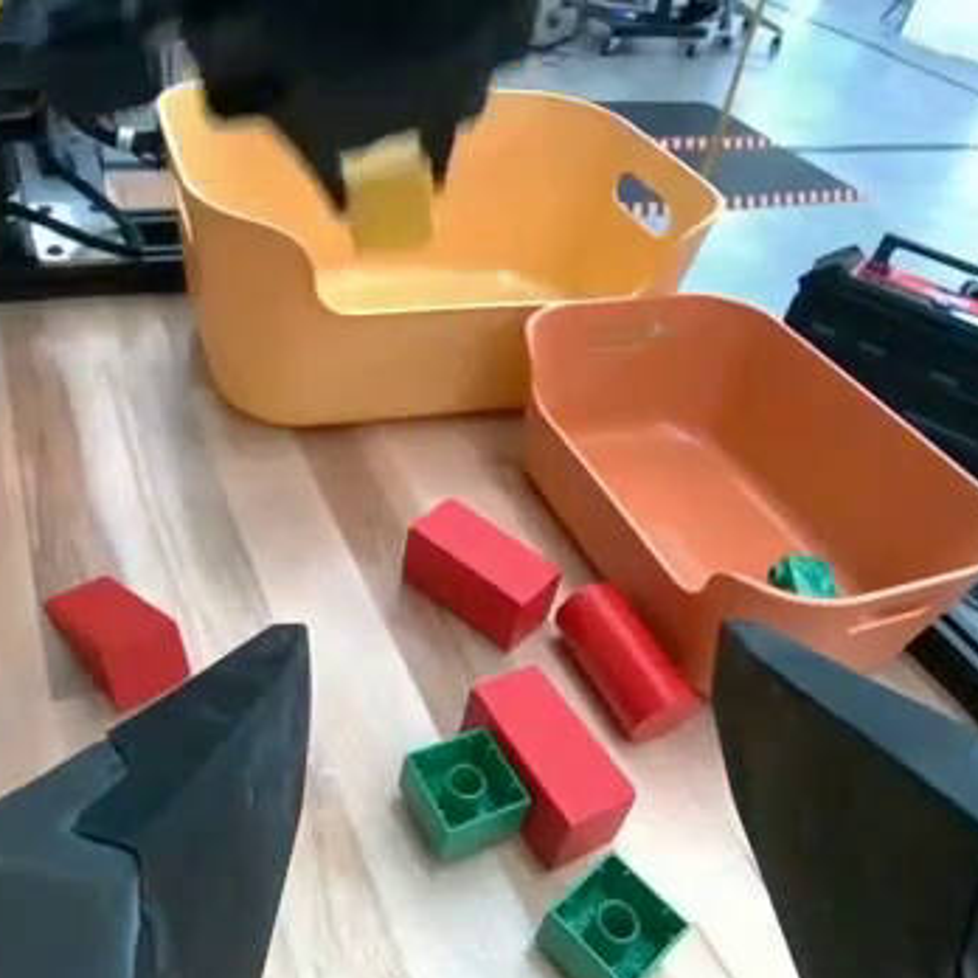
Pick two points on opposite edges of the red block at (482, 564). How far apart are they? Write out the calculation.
Actual span: about 3.8 cm
Opposite edges: (453, 607), (505, 533)
Span in pixels = sqrt((505 - 453)^2 + (607 - 533)^2) = 90 px
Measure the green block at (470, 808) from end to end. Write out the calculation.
Actual span: about 3.6 cm
Opposite edges: (438, 744), (489, 844)
Span in pixels = sqrt((489 - 438)^2 + (844 - 744)^2) = 112 px
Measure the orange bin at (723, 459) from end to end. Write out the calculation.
Actual span: about 20.9 cm
Opposite edges: (595, 304), (898, 652)
Span in pixels = sqrt((898 - 595)^2 + (652 - 304)^2) = 461 px
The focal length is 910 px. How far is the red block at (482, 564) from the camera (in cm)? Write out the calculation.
Depth = focal length * actual span / span in pixels = 910 * 3.8 / 90 = 38.4 cm
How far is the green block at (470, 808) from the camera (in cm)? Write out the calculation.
Depth = focal length * actual span / span in pixels = 910 * 3.6 / 112 = 29.2 cm
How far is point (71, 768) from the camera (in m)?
0.07
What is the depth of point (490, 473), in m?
0.47
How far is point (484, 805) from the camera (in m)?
0.31
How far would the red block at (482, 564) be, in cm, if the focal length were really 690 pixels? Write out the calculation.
Depth = focal length * actual span / span in pixels = 690 * 3.8 / 90 = 29.1 cm
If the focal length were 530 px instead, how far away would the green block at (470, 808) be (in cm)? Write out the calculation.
Depth = focal length * actual span / span in pixels = 530 * 3.6 / 112 = 17.0 cm
